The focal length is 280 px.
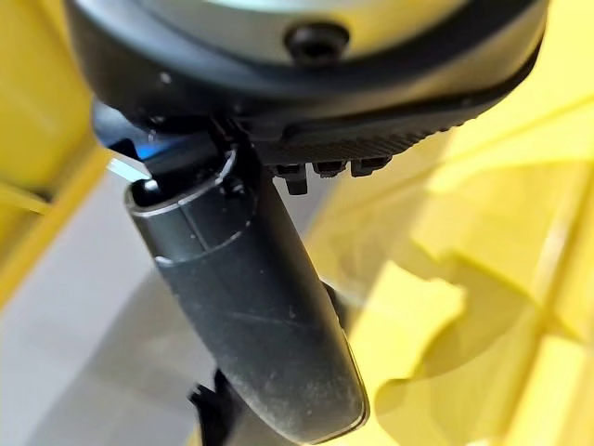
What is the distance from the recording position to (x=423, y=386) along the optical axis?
5.09 inches

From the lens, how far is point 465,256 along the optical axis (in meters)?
0.139

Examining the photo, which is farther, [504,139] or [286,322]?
[504,139]

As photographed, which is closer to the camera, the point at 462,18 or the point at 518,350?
the point at 462,18

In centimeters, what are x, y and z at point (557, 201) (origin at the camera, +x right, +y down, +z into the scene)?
(11.2, -1.3, 11.9)

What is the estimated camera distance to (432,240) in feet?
0.511

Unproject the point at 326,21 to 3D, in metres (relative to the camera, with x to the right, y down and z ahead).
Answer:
(0.005, -0.032, 0.043)

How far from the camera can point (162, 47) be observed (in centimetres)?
4.2

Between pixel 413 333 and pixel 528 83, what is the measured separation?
14.6 centimetres

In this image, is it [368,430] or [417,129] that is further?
[368,430]

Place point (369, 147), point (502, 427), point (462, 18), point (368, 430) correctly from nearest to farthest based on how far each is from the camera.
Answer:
point (462, 18), point (369, 147), point (502, 427), point (368, 430)

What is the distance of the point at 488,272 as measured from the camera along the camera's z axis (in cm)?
12.8

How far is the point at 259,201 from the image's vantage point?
6.1cm

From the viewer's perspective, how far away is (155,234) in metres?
0.058

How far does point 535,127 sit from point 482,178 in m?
0.033

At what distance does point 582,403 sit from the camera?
91 millimetres

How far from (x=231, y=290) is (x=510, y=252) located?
4.95 inches

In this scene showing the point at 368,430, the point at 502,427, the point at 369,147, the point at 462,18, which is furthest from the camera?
the point at 368,430

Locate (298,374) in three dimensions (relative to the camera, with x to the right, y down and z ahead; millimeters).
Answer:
(1, 39, 76)

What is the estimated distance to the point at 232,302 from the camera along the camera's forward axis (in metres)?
0.064

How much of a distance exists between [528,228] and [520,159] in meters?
0.038

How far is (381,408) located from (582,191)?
13.2cm

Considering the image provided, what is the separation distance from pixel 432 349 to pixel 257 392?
0.095 meters
